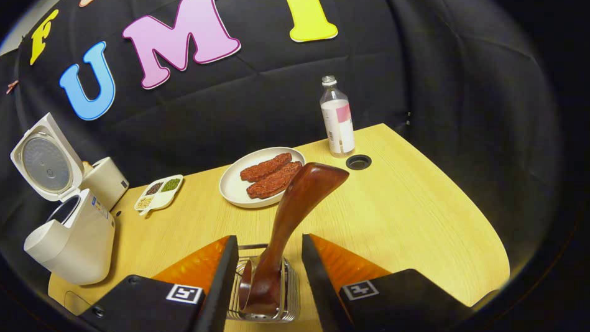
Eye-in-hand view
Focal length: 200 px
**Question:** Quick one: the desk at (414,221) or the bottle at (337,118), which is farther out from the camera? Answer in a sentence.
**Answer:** In this photo, of the bottle at (337,118) and the desk at (414,221), the more distant one is the bottle.

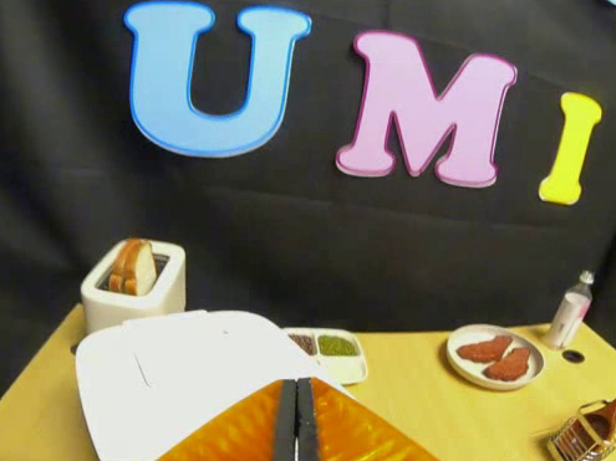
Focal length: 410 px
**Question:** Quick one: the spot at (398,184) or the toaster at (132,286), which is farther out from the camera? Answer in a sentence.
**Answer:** In this photo, of the toaster at (132,286) and the spot at (398,184), the more distant one is the spot at (398,184).

